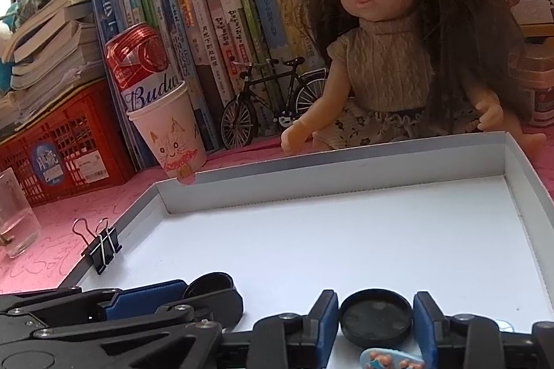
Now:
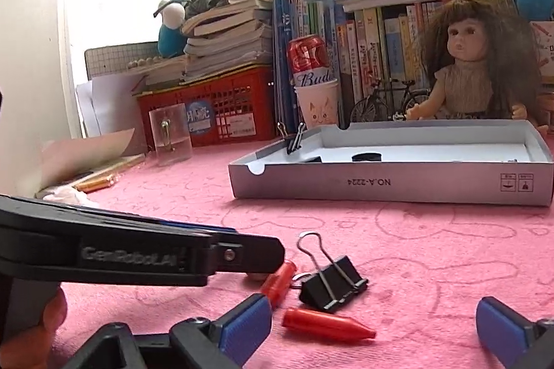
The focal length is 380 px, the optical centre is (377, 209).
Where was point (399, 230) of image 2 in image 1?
out of view
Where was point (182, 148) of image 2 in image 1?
[24, 229]
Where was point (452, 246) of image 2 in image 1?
out of view
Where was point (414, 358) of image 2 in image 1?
out of view
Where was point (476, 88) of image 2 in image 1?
[403, 68]
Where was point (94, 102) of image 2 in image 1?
out of view
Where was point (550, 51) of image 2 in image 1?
out of view
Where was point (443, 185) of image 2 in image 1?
out of view
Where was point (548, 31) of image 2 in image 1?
out of view
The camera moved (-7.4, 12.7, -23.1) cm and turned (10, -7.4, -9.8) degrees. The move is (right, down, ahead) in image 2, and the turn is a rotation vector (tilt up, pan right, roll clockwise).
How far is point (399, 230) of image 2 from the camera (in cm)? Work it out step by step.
Match in image 1: out of view, so can't triangulate
Estimated depth ≈ 27.0 cm
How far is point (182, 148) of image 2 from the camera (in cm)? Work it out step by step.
Match in image 1: (24, 229)
Lens distortion: too large to triangulate
Estimated depth ≈ 62.6 cm
